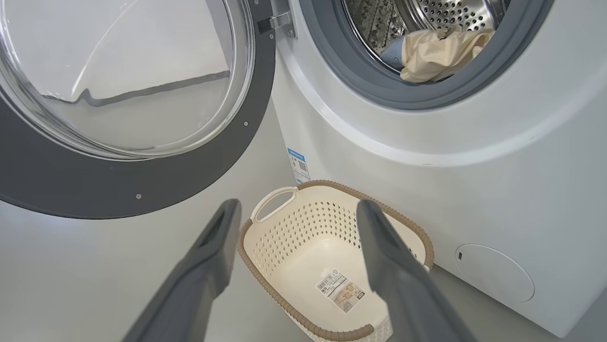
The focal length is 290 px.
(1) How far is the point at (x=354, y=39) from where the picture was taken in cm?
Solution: About 47.3cm
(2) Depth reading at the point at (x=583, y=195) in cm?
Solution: About 28.3cm
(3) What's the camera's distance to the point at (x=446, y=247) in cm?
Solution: About 47.2cm
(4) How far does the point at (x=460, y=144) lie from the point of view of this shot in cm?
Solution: About 36.9cm
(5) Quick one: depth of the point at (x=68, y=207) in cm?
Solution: About 33.6cm
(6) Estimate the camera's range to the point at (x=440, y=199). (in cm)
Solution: About 42.5cm
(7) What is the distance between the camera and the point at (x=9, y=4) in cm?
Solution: About 29.0cm
